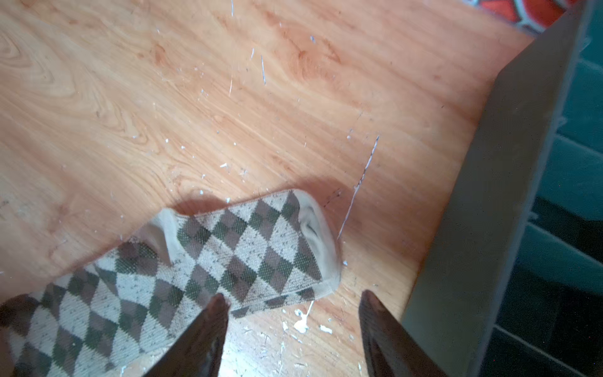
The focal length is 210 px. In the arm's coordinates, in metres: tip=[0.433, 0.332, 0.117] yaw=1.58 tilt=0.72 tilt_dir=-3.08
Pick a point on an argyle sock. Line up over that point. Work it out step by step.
Argyle sock: at (254, 252)
Going straight down, the gripper lands at: (297, 273)
Error right in the image ≈ -0.037 m
Error up in the image ≈ 0.017 m
Image right, in the arm's axes = (cos(yaw), sin(yaw)) = (cos(1.58), sin(1.58)) = (-0.009, 1.000)
Image up, in the arm's axes = (-sin(yaw), cos(yaw)) = (-1.000, -0.009)
Move = error right × image right + error up × image up = -0.037 × (-0.009, 1.000) + 0.017 × (-1.000, -0.009) = (-0.017, -0.037) m
New position = tip + move = (0.433, 0.332) + (-0.017, -0.037) = (0.416, 0.295) m
Distance to move = √((-0.017)² + (-0.037)²) = 0.041 m
Already lined up (within 0.02 m)? 0.041 ≥ 0.02, so no
